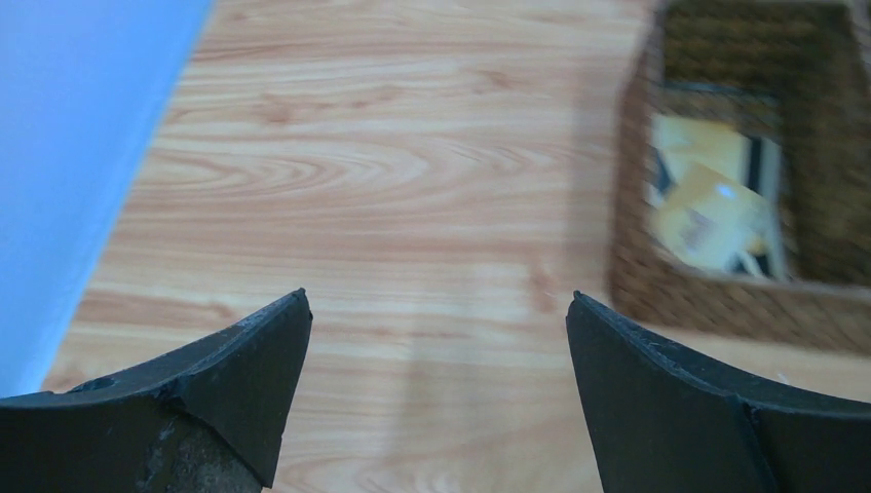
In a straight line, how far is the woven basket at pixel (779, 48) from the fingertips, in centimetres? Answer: Approx. 30.1 centimetres
